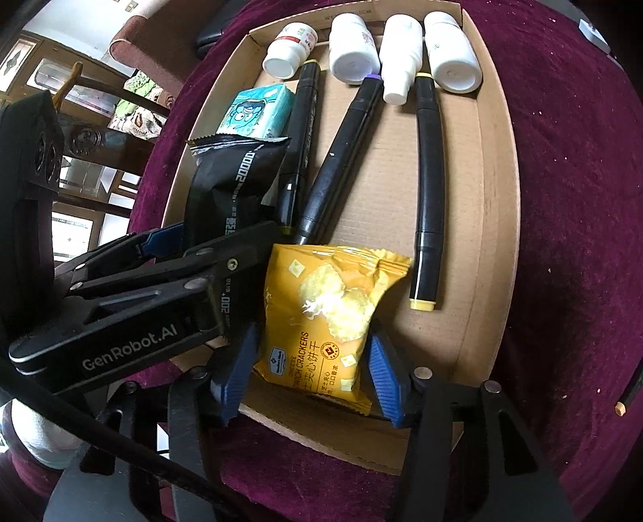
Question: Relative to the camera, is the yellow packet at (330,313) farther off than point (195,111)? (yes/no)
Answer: no

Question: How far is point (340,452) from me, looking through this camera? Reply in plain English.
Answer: The distance from the camera to point (340,452) comes out to 3.4in.

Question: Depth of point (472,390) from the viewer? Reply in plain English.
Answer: Point (472,390) sits 2.6in from the camera.

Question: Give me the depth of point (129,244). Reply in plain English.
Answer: Point (129,244) sits 4.8in from the camera.

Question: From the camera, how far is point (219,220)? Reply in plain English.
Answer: From the lens, point (219,220) is about 4.8in away.

